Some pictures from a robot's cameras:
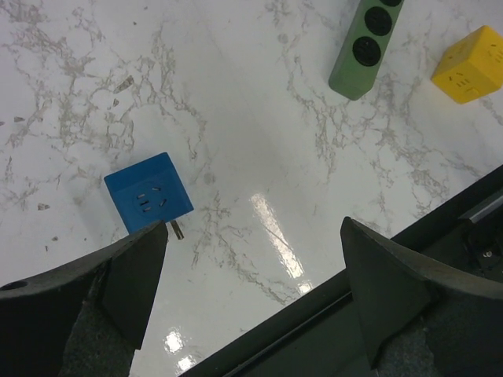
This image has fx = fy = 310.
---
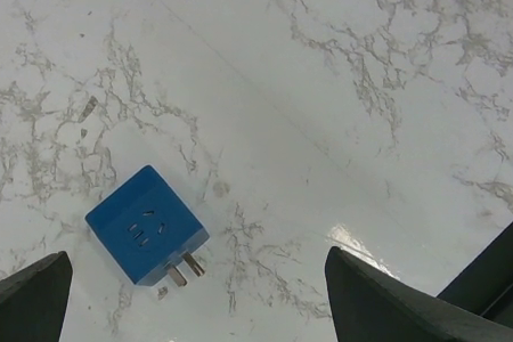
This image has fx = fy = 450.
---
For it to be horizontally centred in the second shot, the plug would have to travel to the right.
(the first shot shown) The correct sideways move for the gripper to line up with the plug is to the left.
